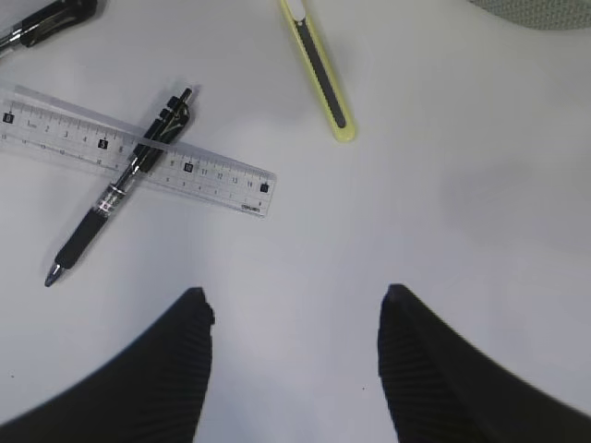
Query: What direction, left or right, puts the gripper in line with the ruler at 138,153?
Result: left
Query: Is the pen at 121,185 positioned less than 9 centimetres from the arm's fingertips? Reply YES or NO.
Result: NO
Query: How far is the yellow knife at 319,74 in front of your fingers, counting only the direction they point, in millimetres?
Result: 198 millimetres
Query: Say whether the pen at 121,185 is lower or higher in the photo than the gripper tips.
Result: higher
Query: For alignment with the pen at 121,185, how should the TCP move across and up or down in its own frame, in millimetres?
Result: left: 101 millimetres, down: 31 millimetres
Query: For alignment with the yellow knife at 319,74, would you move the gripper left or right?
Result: right
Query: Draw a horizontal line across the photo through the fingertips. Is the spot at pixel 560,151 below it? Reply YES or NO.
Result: NO
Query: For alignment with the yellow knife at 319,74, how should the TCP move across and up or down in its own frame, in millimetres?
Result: right: 20 millimetres, up: 29 millimetres
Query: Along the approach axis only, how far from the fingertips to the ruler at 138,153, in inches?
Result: 6.5 inches
